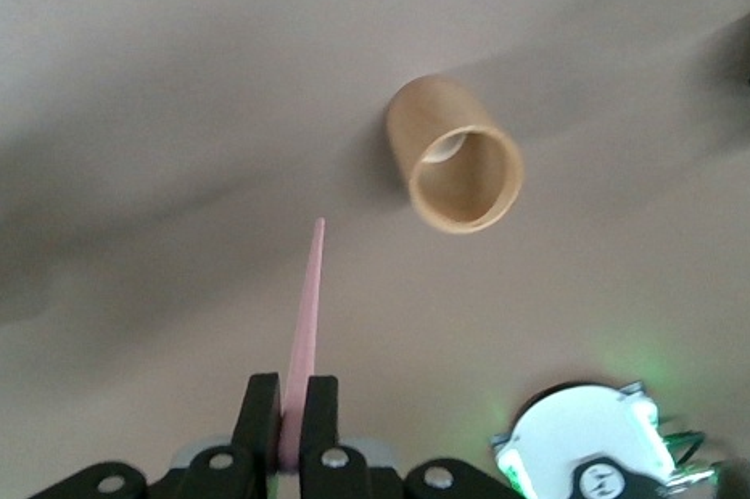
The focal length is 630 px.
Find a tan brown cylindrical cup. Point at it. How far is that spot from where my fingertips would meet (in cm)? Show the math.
Where the fingertips would meet: pixel (294, 404), depth: about 16.4 cm
Tan brown cylindrical cup: pixel (462, 168), depth: about 52.2 cm
Ahead = object depth - fingertip depth = 52.2 - 16.4 = 35.8 cm
Right of the fingertips: about 11.7 cm
Down from the fingertips: about -6.8 cm
Total distance = sqrt(ahead^2 + right^2 + down^2) = sqrt(35.8^2 + 11.7^2 + (-6.8)^2) = 38.3 cm
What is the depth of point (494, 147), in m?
0.464
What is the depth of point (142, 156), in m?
0.548
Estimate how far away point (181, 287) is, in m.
0.610
